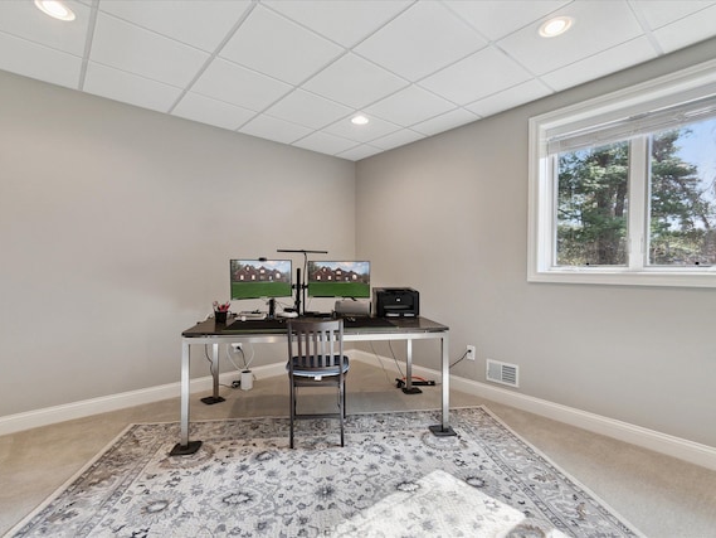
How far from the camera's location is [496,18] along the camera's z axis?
187 centimetres

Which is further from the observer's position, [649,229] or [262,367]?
[262,367]

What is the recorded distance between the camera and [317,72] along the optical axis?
2.40 m

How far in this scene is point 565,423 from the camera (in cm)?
266

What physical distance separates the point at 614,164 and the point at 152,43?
3.39 m

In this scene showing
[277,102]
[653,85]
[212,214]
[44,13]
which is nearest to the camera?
[44,13]

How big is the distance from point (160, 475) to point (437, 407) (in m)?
2.14

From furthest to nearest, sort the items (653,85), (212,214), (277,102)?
1. (212,214)
2. (277,102)
3. (653,85)

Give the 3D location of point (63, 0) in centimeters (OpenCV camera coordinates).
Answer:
(-157, -143, 174)

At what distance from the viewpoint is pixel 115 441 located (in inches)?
91.5

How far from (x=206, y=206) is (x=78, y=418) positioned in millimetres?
2123

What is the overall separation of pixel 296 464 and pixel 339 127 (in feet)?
9.86

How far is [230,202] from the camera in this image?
139 inches

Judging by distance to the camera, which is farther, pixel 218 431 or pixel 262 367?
pixel 262 367

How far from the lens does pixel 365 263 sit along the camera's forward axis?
3197 millimetres

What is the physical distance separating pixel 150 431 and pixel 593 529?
2.84 meters

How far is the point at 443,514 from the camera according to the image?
1.67 meters

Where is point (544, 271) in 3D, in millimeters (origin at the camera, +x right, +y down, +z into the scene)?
(1593, 21, 2862)

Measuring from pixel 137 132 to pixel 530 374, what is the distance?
4.10m

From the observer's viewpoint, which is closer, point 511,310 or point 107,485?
point 107,485

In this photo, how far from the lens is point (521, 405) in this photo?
115 inches

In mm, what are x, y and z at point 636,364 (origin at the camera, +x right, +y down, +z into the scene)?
(1964, 677, 2371)

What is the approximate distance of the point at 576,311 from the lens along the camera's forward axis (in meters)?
2.65
